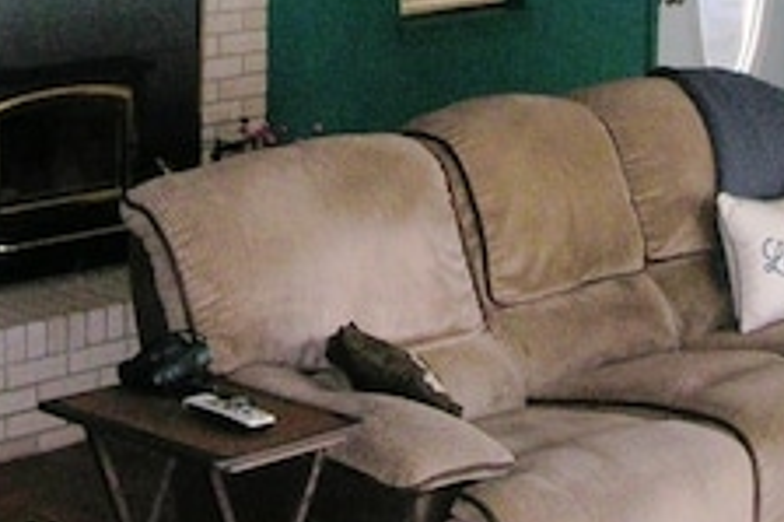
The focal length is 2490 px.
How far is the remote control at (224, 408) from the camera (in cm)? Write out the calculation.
Edge pixels: (187, 395), (274, 426)
Physical size across the line of sight ≈ 16.3 cm
Size in the image = √((274 - 187)² + (426 - 395)²) = 92 px
Distance from the camera = focal length × physical size / size in the image = 2490 × 16.3 / 92 = 441.2 cm
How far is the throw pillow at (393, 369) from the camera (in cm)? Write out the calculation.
Edge pixels: (325, 343), (464, 410)
Physical size across the line of sight ≈ 30.3 cm
Size in the image = √((464 - 325)² + (410 - 343)²) = 154 px
Distance from the camera = focal length × physical size / size in the image = 2490 × 30.3 / 154 = 489.9 cm
